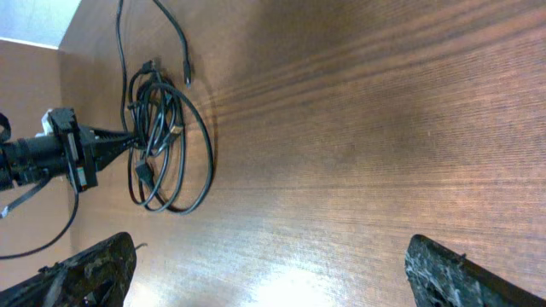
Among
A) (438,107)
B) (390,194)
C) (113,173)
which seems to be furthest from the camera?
(113,173)

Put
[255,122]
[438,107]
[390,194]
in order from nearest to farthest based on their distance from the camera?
1. [438,107]
2. [390,194]
3. [255,122]

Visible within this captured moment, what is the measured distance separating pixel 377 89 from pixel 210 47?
0.679 feet

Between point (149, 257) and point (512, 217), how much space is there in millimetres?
469

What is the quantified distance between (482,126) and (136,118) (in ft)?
1.437

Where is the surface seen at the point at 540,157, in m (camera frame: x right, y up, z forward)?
(0.128, -0.002, 0.131)

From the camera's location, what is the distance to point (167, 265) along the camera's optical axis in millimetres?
408

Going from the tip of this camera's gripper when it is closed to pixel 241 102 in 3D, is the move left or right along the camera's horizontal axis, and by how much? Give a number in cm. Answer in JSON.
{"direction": "left", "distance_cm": 2.9}

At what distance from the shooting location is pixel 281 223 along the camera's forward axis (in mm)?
248

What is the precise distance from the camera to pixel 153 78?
0.395m

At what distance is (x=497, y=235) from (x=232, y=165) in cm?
22.0

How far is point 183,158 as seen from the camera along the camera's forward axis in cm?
36.1

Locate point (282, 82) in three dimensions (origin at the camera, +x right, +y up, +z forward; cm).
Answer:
(1.1, 6.1, 24.0)

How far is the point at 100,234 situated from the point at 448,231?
0.719m

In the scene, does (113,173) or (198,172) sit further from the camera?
(113,173)

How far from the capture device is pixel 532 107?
0.432 feet

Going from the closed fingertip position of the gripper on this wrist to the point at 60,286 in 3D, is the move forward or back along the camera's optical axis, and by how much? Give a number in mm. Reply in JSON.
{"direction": "back", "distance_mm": 31}

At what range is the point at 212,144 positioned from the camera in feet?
1.045

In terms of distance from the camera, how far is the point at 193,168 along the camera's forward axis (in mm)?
349

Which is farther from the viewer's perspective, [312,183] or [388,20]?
[312,183]

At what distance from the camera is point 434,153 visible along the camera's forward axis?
161mm

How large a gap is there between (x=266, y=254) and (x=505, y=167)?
19.6 cm

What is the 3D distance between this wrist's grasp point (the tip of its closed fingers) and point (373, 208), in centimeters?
11.7

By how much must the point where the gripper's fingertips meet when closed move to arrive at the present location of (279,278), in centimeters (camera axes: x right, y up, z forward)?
(0.8, -8.0, 15.7)

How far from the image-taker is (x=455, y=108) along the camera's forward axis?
0.154 m

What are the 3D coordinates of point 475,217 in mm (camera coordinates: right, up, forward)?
(111, -35, 149)

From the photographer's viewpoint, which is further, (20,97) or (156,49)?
(20,97)
